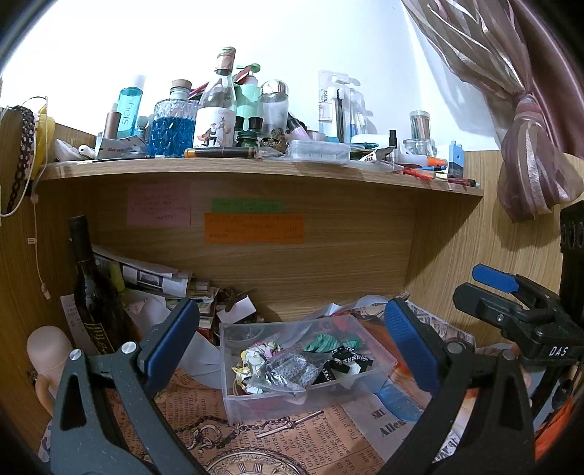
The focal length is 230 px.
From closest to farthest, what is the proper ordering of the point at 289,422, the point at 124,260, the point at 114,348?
the point at 114,348, the point at 289,422, the point at 124,260

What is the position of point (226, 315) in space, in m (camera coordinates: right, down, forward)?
(-0.125, 0.150, 0.394)

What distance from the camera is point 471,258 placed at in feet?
1.194

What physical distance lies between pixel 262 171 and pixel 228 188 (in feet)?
0.731

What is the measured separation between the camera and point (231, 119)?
0.788ft

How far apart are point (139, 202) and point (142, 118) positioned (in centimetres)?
17.1

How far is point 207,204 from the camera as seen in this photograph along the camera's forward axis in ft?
1.377

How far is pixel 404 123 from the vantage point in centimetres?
50.7

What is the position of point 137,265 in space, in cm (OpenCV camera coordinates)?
(-24.1, 4.5, 28.5)

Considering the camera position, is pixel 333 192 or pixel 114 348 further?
pixel 333 192

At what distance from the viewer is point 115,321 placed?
21.4cm

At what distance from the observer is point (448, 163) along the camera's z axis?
0.368 m

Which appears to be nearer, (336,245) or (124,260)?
(124,260)

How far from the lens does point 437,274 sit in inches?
18.31

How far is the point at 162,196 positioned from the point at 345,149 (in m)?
0.357

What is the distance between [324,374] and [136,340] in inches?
10.81

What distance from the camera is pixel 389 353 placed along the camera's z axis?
301mm

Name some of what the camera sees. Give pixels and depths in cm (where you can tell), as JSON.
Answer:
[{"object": "green scrunchie", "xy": [321, 342], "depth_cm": 33.6}, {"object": "clear plastic box", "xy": [380, 360]}, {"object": "dark wine bottle", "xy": [91, 289]}, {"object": "clear bag", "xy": [288, 369]}, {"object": "wooden shelf", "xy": [256, 170], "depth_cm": 22.2}, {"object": "curtain", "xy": [511, 110]}]
